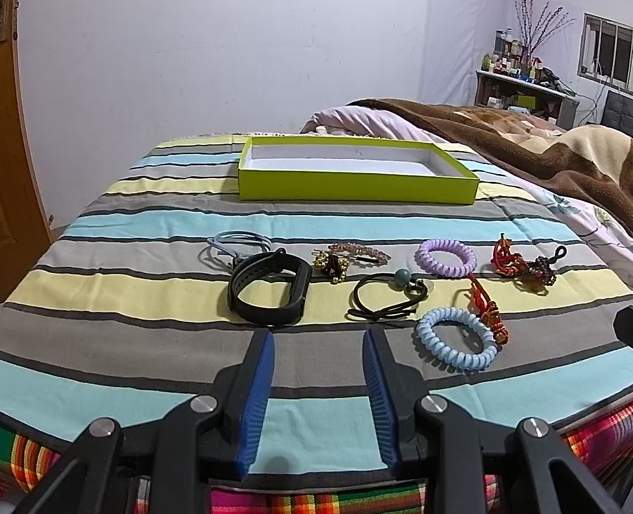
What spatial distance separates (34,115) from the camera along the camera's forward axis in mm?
871

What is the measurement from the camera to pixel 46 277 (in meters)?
0.230

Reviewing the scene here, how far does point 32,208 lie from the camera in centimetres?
77.3

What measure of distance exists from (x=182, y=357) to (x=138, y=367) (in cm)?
2.8

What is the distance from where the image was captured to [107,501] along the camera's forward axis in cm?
4.7

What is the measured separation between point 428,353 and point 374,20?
1.810 m

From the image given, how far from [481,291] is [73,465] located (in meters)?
0.258

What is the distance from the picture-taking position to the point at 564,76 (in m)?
1.826

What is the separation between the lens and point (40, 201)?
796mm

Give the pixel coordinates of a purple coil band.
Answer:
(446, 257)

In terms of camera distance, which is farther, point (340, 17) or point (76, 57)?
point (340, 17)

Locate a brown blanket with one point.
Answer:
(631, 177)

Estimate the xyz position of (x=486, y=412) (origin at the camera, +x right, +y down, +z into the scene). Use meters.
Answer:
(0.093, 0.086, 0.159)

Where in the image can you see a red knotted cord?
(488, 312)

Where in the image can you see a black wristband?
(270,288)

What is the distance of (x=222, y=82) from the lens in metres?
1.262

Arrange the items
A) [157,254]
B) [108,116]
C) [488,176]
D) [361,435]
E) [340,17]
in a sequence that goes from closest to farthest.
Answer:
1. [361,435]
2. [157,254]
3. [488,176]
4. [108,116]
5. [340,17]

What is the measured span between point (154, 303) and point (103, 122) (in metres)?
1.219

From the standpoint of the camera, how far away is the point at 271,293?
24.3 centimetres

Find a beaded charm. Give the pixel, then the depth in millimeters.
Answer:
(527, 265), 262 millimeters

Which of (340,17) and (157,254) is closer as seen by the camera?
(157,254)

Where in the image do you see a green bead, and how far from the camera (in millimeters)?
(403, 277), 251 millimeters

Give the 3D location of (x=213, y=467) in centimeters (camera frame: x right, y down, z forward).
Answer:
(-2.3, 4.8, 6.6)
